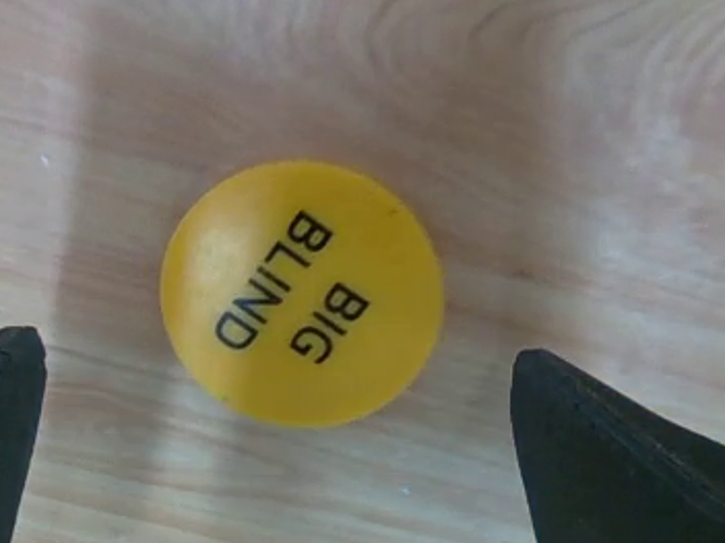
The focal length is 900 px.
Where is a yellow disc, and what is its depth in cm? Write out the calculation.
Pixel: (302, 285)
Opposite edges: (162, 294), (443, 294)
Span in pixels = 443 - 162 = 281 px
True span ~ 4.9 cm
Distance = focal length * true span / span in pixels = 900 * 4.9 / 281 = 15.7 cm
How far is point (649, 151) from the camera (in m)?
0.144
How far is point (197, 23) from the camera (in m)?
0.146
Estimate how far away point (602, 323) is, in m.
0.153
